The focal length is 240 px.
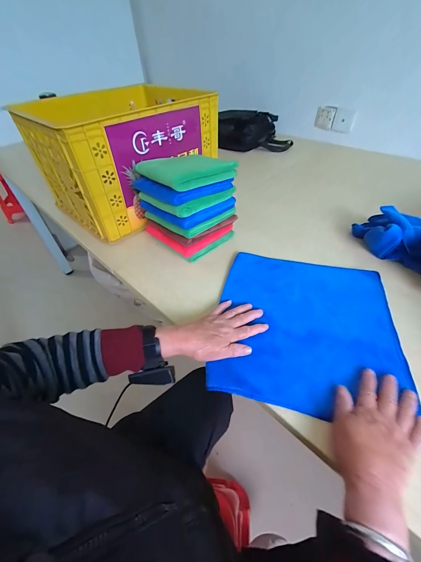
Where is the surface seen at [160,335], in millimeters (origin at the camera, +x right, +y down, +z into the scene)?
(-78, 86, 387)

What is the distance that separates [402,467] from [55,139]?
0.80 m

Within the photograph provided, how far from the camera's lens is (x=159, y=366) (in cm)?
39.1

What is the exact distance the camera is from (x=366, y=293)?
50.6cm

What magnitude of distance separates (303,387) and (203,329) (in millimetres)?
179

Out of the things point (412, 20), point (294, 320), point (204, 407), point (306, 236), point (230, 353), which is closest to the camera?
point (230, 353)

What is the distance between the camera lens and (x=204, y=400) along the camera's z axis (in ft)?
1.79

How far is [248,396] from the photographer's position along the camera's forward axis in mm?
374

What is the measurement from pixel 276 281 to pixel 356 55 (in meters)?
1.16

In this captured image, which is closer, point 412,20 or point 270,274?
point 270,274

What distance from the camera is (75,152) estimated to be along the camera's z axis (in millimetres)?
527

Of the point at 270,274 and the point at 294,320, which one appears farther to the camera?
the point at 270,274

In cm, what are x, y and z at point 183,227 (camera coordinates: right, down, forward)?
(-5.8, -11.7, 53.1)

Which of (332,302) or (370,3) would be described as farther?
(370,3)

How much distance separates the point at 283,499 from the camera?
0.86 m

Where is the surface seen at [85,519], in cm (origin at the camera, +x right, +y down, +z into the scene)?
(-7.7, 14.7, 15.1)

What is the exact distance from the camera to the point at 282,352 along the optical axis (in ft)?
1.39

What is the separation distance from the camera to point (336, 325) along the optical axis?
0.46m

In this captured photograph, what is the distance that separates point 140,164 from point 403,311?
63.3 cm

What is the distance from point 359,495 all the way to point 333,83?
1.51 metres

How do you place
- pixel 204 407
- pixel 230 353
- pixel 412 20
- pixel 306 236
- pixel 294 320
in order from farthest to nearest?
pixel 412 20 > pixel 306 236 > pixel 204 407 > pixel 294 320 > pixel 230 353

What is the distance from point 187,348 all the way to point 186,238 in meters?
0.28

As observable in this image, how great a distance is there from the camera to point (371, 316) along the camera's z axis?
466 millimetres
